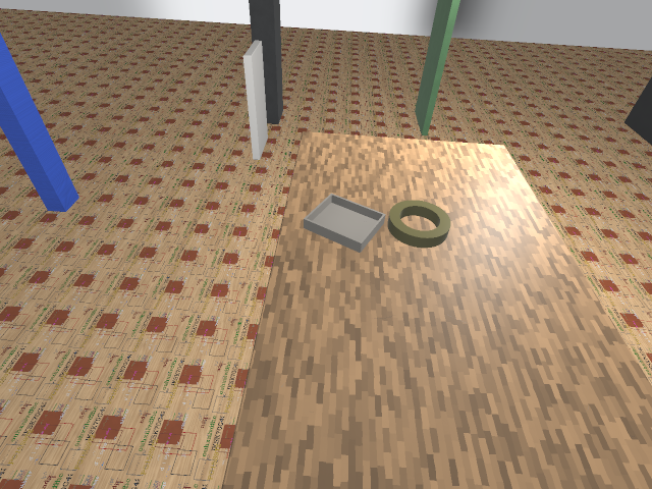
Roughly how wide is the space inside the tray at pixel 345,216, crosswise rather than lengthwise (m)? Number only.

0.093

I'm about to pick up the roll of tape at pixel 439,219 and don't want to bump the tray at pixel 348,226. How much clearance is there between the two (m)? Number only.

0.007

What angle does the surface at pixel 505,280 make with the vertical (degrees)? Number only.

90

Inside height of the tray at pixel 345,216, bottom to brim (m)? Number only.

0.019

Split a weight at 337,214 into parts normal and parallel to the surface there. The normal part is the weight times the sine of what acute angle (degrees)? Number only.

90

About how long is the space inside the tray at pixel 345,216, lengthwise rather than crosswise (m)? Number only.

0.114

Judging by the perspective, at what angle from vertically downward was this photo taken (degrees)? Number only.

48

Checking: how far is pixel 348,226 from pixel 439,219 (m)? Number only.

0.173

